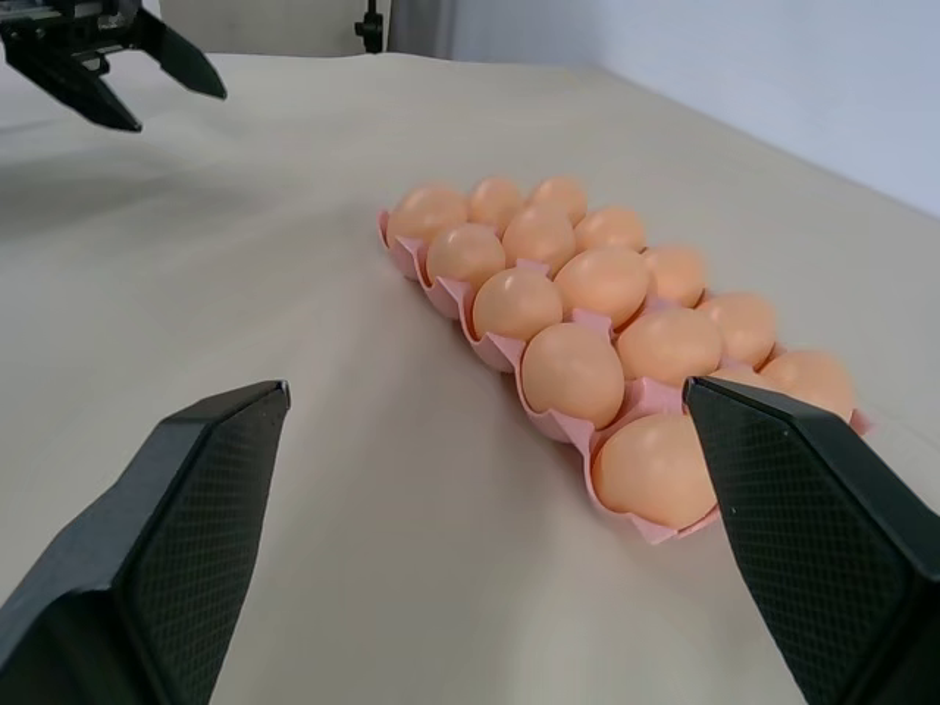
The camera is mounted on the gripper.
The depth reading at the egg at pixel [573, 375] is 227 mm.
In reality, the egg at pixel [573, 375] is 41 mm wide.
